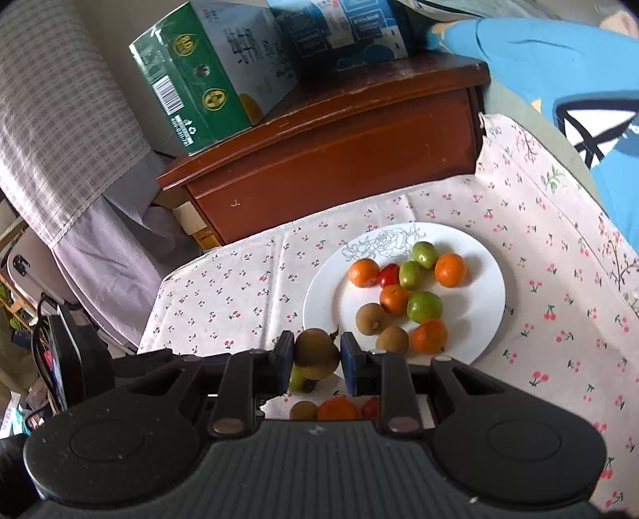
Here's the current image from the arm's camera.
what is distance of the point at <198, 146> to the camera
About 0.368 m.
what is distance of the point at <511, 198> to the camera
About 0.309 m.
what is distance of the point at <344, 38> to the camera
About 0.436 m.
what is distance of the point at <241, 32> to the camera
About 0.331 m.
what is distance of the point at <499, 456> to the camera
About 0.041 m.
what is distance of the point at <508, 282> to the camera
About 0.254 m.
